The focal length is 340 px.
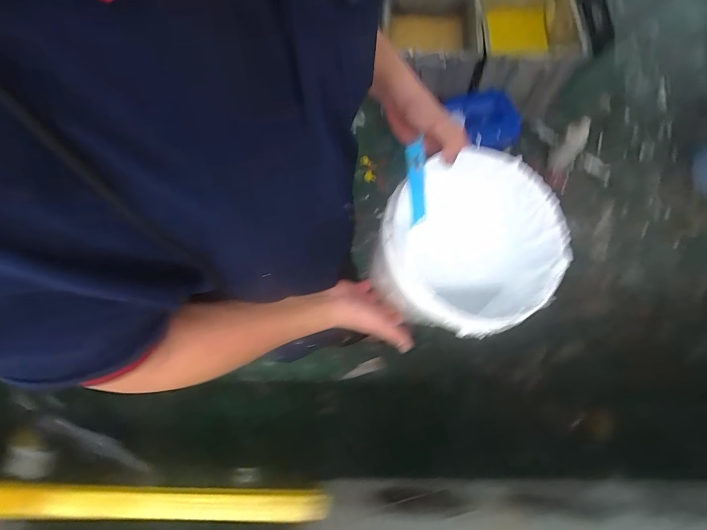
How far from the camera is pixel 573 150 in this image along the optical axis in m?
1.468

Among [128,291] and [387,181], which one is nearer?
[128,291]

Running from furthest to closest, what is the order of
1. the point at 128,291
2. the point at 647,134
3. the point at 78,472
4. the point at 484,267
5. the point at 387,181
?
the point at 647,134
the point at 78,472
the point at 387,181
the point at 484,267
the point at 128,291

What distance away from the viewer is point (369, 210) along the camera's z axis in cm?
57.4

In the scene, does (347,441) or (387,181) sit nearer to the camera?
(387,181)

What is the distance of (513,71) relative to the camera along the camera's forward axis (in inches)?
52.23

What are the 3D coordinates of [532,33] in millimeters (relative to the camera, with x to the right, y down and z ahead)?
(760, -984, 1456)

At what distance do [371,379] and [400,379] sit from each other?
0.116 meters

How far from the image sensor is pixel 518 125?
122.9 cm

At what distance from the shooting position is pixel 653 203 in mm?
1474

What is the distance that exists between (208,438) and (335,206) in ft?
3.682

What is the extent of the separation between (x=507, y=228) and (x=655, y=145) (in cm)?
162.9

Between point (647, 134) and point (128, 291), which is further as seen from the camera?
point (647, 134)

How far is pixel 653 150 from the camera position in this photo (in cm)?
152.4

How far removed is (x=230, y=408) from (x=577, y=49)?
1870mm

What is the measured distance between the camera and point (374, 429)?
1269 millimetres

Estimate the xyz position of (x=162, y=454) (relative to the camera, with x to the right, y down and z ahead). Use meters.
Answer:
(-0.660, 0.654, 1.183)

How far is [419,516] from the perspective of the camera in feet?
1.105

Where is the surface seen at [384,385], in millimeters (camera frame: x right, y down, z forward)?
(119, 466, 1320)

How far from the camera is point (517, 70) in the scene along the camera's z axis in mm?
1325

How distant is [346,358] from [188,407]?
0.600m

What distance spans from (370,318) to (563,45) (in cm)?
149.6

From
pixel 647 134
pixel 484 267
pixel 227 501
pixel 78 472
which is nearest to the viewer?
pixel 484 267
